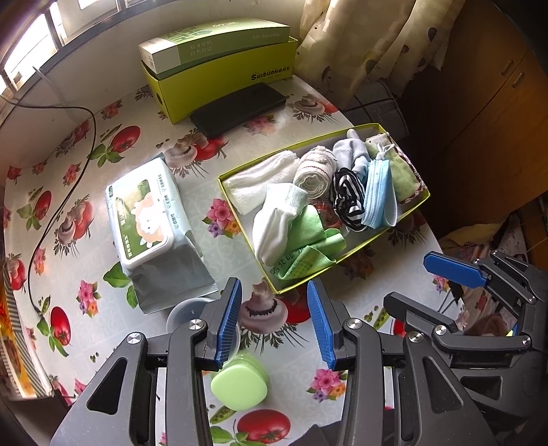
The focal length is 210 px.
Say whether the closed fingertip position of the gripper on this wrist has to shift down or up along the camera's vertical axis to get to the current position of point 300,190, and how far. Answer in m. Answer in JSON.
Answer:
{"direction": "up", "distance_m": 0.077}

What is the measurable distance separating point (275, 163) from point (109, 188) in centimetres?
21.5

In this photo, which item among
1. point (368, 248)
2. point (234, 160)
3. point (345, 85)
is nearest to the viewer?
point (368, 248)

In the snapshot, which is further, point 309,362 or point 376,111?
point 376,111

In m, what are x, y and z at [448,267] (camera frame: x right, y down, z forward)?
(0.139, 0.030, 0.122)

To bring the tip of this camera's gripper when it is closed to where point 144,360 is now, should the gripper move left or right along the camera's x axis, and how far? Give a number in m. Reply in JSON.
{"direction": "left", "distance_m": 0.048}

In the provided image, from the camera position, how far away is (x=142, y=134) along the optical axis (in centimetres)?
29.6

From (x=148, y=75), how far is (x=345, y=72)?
0.421 m

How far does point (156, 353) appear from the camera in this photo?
63mm

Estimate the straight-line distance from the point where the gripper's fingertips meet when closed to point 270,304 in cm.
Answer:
11.7

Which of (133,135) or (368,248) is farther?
(133,135)

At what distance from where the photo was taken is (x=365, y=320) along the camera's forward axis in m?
0.237

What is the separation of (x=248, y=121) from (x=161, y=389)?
0.422 meters

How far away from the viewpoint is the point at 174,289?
0.653ft

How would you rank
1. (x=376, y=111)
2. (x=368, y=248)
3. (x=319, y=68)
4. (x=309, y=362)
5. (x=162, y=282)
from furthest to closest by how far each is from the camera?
(x=376, y=111) → (x=319, y=68) → (x=368, y=248) → (x=309, y=362) → (x=162, y=282)

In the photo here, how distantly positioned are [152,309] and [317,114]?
39.3 centimetres

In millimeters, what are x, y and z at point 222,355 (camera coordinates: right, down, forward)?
(-20, 50, 72)

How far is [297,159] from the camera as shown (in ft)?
0.858

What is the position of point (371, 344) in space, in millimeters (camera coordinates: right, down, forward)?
(37, 43, 65)

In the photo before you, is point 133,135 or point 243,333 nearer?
point 243,333

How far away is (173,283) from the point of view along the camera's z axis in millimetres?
197

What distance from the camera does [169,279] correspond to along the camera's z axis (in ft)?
0.636

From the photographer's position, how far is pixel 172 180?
8.86 inches

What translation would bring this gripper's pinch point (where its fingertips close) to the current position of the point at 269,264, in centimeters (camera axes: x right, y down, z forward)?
(-0.3, 0.0, 8.3)

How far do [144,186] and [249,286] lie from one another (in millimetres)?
167

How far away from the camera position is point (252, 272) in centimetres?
24.5

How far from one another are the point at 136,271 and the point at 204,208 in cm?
12.2
